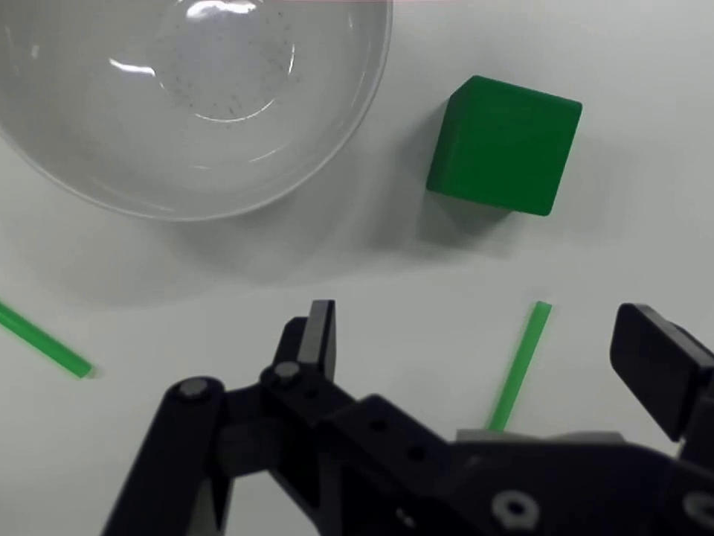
How far into the scene is the spot at (x=13, y=144), counting from the camera?

19.8 cm

the depth at the spot at (x=637, y=288)?

29.1 cm

Compared with the spot at (x=487, y=184), is the spot at (x=599, y=74) closer to the camera? (yes/no)

No

Give me the depth of the spot at (x=580, y=129).

27.8 cm

I'd like the distance from the camera to the spot at (x=254, y=117).

26.5 cm

how far is the spot at (x=413, y=151) from the spot at (x=637, y=288) in real life

14.3 cm

